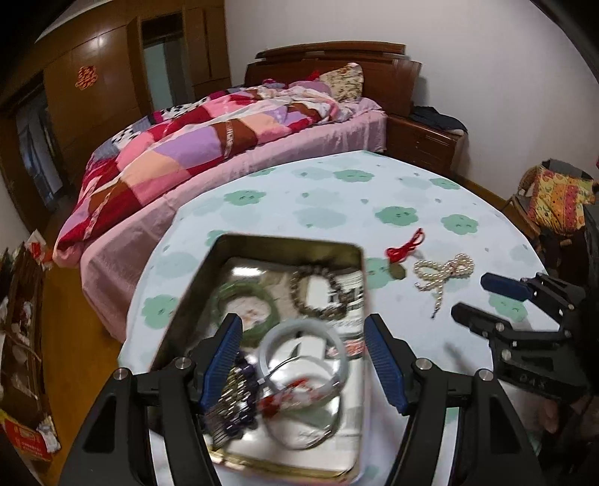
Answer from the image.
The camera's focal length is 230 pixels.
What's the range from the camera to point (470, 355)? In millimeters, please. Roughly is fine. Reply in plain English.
Somewhere near 166 mm.

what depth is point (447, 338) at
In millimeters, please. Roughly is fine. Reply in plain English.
Roughly 183 mm.

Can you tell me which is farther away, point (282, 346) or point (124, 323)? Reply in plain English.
Point (124, 323) is farther.

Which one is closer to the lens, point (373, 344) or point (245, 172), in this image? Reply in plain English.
It's point (373, 344).

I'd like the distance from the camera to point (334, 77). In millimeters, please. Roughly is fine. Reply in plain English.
Estimated at 1369 mm.

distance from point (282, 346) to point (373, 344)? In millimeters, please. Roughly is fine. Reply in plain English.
That's roughly 104 mm.

